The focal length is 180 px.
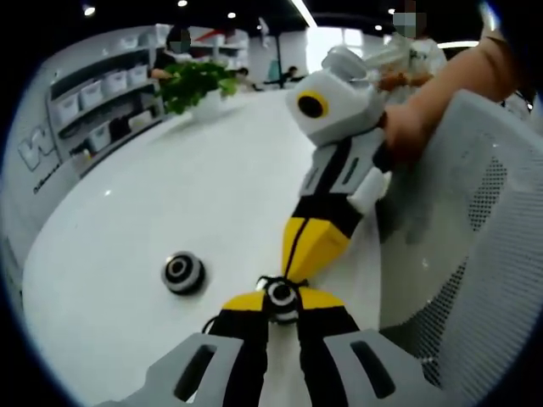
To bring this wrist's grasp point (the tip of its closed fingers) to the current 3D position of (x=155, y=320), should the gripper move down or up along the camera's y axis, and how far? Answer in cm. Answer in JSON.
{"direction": "down", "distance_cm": 4.8}

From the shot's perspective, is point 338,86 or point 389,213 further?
point 389,213

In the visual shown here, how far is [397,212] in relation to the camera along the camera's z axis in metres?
0.187

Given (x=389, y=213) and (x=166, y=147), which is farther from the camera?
(x=166, y=147)

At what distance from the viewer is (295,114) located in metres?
0.145

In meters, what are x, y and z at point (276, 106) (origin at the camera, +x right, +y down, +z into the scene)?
(-0.007, -0.452, 0.713)

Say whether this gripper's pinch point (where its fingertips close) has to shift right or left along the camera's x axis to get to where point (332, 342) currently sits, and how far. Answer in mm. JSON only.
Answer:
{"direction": "right", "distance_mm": 17}

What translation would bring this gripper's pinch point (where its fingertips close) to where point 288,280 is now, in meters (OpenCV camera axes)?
(0.004, -0.004, 0.014)

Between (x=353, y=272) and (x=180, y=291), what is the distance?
0.510 ft

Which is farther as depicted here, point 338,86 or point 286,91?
point 286,91

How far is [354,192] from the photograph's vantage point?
10.7 centimetres

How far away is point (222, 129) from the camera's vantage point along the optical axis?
505 millimetres

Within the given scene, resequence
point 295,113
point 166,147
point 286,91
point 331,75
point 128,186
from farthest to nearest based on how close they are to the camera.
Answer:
point 286,91
point 166,147
point 128,186
point 295,113
point 331,75

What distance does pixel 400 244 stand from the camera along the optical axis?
170mm

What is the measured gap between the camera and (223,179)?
0.279 m

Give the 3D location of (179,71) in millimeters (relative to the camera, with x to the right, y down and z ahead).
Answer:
(-398, -553, 491)

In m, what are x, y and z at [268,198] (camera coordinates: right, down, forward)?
(-0.012, -0.012, 0.234)

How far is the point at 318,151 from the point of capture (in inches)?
6.91

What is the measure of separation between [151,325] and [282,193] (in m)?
0.221

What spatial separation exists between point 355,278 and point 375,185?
8.6cm

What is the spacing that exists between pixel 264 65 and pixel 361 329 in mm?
5320

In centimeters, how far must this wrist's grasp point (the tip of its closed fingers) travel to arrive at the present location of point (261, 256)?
5.9

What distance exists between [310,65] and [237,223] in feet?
16.760

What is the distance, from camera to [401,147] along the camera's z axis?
0.453 feet

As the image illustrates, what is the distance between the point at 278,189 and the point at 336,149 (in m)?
0.112

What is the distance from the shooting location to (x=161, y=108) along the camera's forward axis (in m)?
1.686

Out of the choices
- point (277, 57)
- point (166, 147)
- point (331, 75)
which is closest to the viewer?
point (331, 75)
